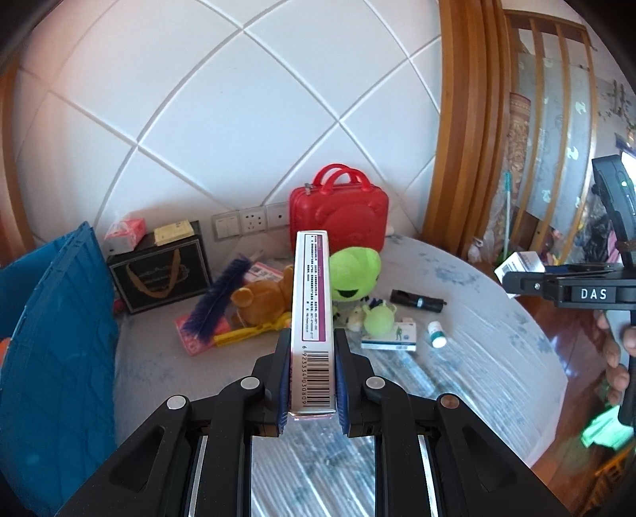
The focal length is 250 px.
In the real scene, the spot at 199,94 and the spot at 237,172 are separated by 0.259m, point to point.
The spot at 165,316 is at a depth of 0.570m.
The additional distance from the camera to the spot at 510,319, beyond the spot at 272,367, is 0.471m.
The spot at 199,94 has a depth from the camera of 0.464m.
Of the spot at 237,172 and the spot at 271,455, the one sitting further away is the spot at 237,172.
